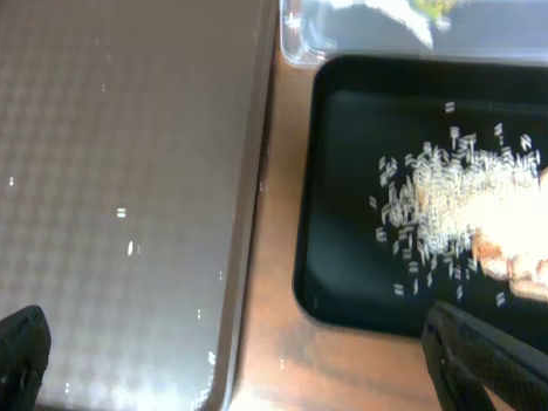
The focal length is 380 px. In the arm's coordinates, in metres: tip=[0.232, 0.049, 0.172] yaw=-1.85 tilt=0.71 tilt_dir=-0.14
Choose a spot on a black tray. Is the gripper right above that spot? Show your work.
Black tray: pixel (381, 96)
Where the gripper would land: (259, 316)
Gap right in the image ≈ 0.097 m
Gap up in the image ≈ 0.166 m
Image right, in the arm's axes = (cos(yaw), sin(yaw)) = (cos(-1.85), sin(-1.85)) = (-0.276, -0.961)
Image up, in the arm's axes = (-sin(yaw), cos(yaw)) = (0.961, -0.276)
Move = gap right × image right + gap up × image up = 0.097 × (-0.276, -0.961) + 0.166 × (0.961, -0.276) = (0.133, -0.139) m
New position = tip + move = (0.232, 0.049) + (0.133, -0.139) = (0.365, -0.090) m
Distance to move = √(0.133² + (-0.139)²) = 0.192 m
Lined up (within 0.02 m)? 0.192 ≥ 0.02, so no
